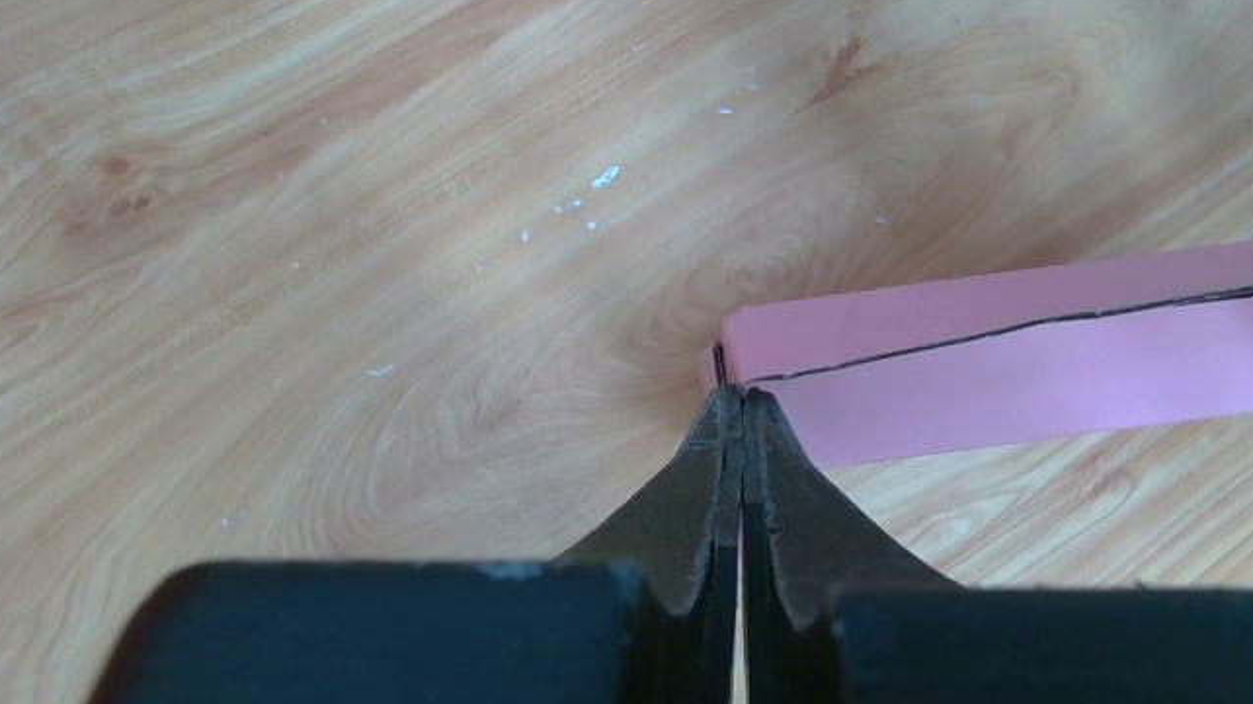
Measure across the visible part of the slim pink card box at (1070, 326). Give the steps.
Actual span ≈ 3.3 cm
Endpoints: (1062, 265), (1084, 431)
Span in the image = √((1084 - 1062)² + (431 - 265)²) = 167 px
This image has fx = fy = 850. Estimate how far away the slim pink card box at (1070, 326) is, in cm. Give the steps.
Distance = focal length × actual span / span in the image = 850 × 3.3 / 167 = 16.8 cm
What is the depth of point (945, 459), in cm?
24.3
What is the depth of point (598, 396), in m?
0.23
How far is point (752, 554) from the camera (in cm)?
8.2
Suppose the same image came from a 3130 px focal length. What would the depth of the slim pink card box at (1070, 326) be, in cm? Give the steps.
Distance = focal length × actual span / span in the image = 3130 × 3.3 / 167 = 61.9 cm
